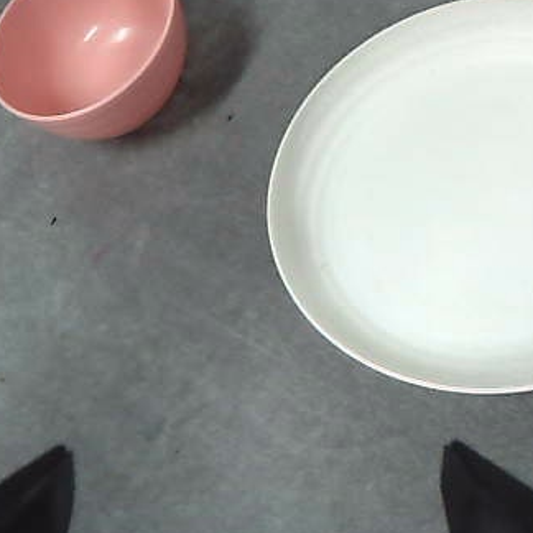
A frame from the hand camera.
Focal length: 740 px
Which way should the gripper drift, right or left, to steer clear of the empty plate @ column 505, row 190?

left

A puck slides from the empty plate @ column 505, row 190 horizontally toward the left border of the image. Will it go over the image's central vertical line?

yes

